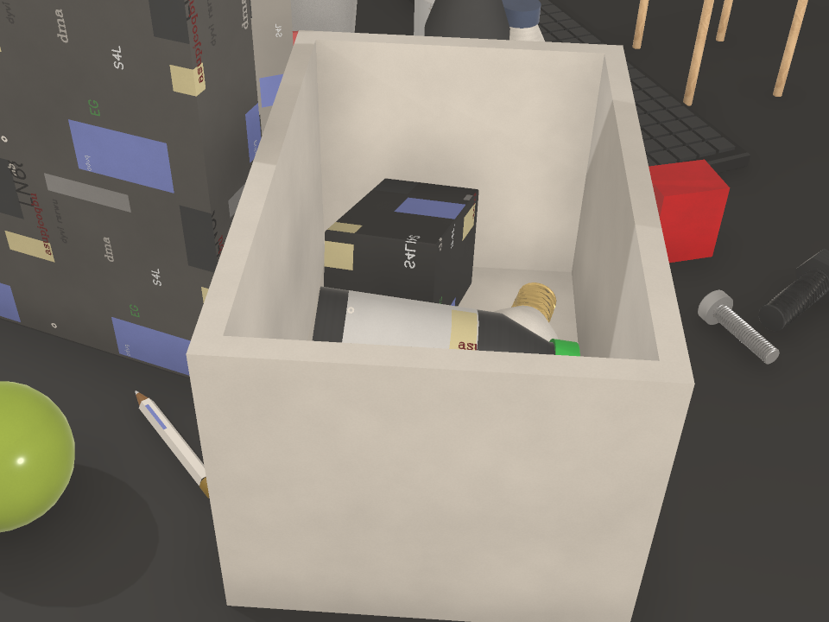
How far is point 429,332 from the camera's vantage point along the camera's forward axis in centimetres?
52.4

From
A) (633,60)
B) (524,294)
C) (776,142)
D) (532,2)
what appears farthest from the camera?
(633,60)

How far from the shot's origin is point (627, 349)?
48.4 centimetres

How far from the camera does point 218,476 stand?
453mm

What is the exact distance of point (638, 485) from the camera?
1.442 feet

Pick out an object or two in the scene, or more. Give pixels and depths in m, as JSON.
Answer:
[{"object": "box", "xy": [405, 243], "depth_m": 0.564}, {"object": "block", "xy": [689, 207], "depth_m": 0.715}]

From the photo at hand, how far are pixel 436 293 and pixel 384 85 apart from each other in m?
0.150

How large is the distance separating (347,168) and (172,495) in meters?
0.245

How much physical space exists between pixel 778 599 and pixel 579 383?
0.209 meters

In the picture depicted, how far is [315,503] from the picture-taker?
46.0 cm

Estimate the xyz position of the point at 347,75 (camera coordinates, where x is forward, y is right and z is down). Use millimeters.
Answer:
(641, -42, -147)

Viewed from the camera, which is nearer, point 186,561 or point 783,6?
point 186,561

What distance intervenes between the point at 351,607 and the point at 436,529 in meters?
0.077

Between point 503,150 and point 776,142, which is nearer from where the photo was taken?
point 503,150

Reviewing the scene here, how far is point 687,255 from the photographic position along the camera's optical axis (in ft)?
2.441

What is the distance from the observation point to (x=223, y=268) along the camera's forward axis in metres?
0.450

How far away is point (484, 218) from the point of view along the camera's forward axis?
70.4 centimetres

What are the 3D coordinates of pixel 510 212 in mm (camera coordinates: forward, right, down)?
(699, 66, -67)
